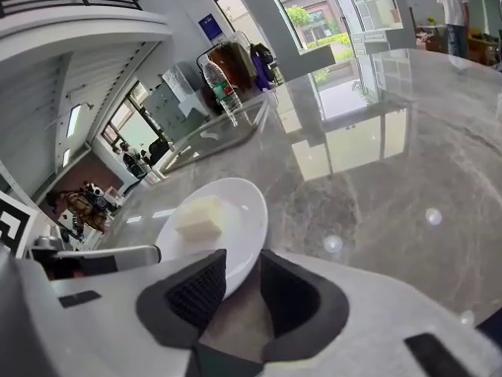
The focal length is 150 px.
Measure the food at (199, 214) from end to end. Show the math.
Real size ≈ 4.6 cm
Endpoints: (199, 198), (199, 240)
Apparent size = 240 − 198 = 42 px
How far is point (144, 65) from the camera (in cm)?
260.9
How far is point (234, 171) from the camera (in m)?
0.228
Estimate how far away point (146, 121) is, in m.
3.806
